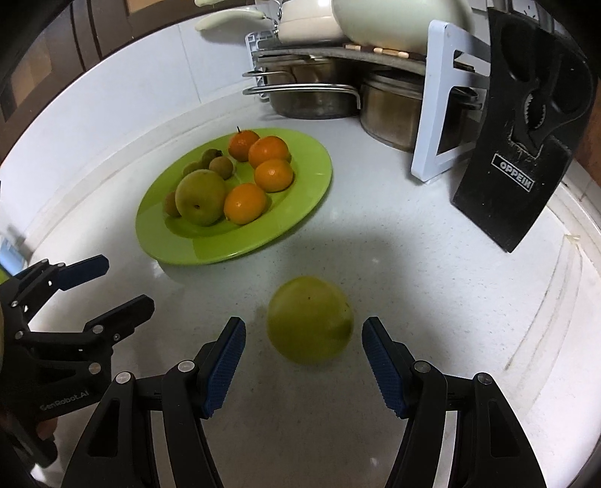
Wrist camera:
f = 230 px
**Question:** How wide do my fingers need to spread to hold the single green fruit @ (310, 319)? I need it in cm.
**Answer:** approximately 4.5cm

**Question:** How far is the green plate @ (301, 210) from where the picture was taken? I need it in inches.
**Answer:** approximately 7.1in

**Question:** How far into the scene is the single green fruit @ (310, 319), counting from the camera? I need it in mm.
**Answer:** approximately 106mm

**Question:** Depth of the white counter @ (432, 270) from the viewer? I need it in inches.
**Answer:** approximately 6.3in

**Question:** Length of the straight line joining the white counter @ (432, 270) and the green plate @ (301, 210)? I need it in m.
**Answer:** approximately 0.114m

